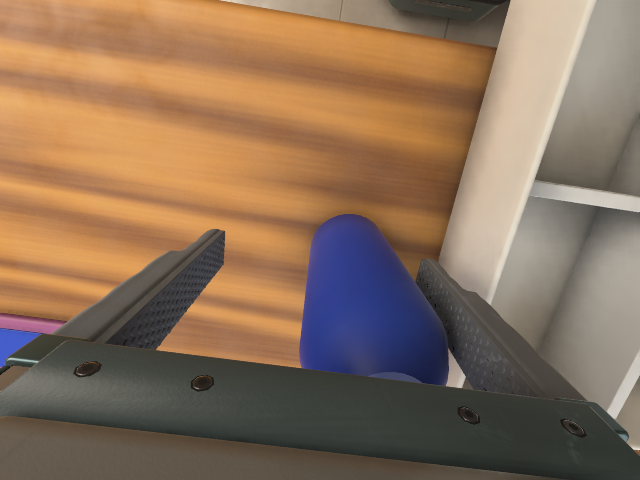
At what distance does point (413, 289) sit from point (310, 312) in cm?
5.0

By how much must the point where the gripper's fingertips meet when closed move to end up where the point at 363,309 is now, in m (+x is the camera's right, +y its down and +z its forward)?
(0.017, 0.014, -0.080)

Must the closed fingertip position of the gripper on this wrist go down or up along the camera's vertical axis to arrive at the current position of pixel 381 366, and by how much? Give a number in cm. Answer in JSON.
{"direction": "down", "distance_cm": 3.1}

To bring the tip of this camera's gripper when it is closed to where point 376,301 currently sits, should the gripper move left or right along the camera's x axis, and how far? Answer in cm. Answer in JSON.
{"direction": "right", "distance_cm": 2.2}

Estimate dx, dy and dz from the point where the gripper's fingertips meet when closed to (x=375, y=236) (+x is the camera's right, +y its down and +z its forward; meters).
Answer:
(0.038, -0.017, 0.013)

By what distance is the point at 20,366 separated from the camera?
0.077 meters

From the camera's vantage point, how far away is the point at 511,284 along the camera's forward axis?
29.3 centimetres

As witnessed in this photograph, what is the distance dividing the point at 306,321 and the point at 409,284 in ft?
0.173

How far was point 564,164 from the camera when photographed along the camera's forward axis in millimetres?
260

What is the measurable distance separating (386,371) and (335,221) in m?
0.163

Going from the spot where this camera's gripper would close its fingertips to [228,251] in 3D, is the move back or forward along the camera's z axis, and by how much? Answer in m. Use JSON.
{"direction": "forward", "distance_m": 0.081}

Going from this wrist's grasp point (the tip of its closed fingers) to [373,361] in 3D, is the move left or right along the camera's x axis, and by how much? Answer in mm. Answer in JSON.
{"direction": "right", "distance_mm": 18}

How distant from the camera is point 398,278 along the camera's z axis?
0.152 m

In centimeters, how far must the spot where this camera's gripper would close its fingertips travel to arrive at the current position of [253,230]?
10.0

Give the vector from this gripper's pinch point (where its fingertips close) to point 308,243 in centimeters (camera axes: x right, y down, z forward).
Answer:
(-1.2, -1.1, 7.9)

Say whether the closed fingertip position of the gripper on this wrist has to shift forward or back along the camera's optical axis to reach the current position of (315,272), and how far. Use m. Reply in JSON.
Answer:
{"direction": "back", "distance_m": 0.020}

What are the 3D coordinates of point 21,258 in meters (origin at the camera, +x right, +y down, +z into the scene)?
(-0.279, 0.017, 0.292)

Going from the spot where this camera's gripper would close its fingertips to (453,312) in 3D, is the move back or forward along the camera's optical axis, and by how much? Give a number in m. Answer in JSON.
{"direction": "back", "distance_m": 0.054}

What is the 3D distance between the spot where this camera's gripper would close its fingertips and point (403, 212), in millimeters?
108

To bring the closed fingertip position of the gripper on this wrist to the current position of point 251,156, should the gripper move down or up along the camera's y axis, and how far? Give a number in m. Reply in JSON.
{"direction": "up", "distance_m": 0.084}
